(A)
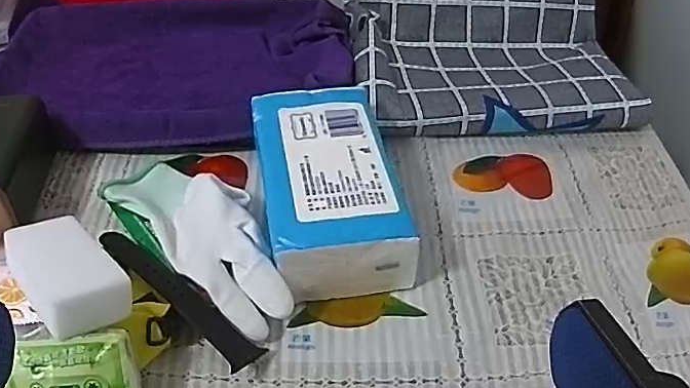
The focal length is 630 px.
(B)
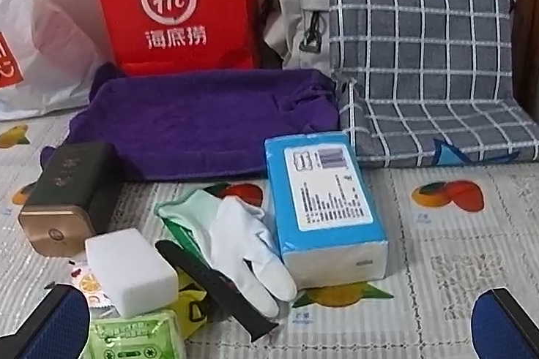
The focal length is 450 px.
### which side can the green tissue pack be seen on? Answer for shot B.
left

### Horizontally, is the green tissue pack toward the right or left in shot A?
left

